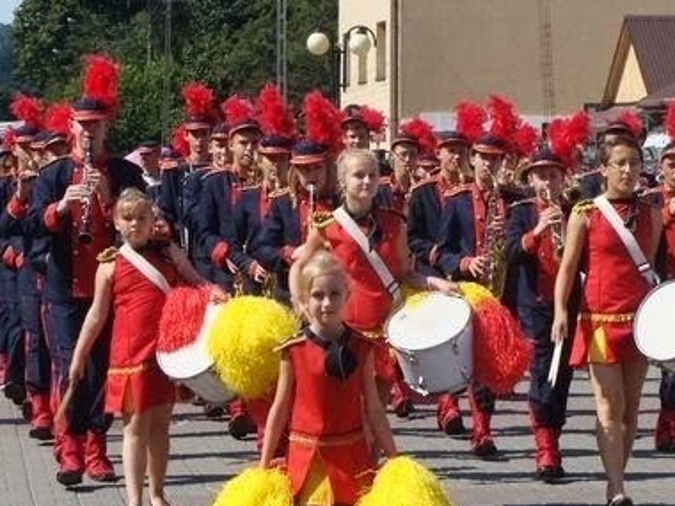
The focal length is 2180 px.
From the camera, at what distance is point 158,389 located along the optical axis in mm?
11004

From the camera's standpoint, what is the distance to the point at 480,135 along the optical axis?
1402 cm

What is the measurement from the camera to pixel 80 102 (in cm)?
1213

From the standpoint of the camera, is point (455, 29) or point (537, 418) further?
point (455, 29)

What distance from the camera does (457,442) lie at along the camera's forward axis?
1454 centimetres

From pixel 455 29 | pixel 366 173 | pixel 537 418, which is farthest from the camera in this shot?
pixel 455 29

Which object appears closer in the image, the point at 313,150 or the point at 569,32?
the point at 313,150

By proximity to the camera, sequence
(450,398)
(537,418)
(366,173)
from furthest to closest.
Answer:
(450,398)
(537,418)
(366,173)

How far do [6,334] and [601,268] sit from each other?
6.18 meters

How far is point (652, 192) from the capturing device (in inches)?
510

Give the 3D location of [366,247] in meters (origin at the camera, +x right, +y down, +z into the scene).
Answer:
(0.15, -0.03, 10.85)

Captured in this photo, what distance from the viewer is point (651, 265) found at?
11.4 m

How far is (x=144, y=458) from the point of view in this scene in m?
10.9

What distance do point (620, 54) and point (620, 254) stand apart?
136 ft

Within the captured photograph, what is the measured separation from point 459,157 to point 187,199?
295 centimetres

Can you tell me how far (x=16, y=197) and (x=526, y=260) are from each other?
341 centimetres

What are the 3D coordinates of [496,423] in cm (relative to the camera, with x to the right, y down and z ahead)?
(116, 125, 1586)

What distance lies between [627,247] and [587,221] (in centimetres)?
25

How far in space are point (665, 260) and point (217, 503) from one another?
6084 mm

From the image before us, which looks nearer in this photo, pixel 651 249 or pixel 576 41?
pixel 651 249

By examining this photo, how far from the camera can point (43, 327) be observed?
13.4 metres

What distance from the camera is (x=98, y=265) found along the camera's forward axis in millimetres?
11784

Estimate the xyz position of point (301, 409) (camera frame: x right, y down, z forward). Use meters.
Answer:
(-0.13, 0.58, 8.06)
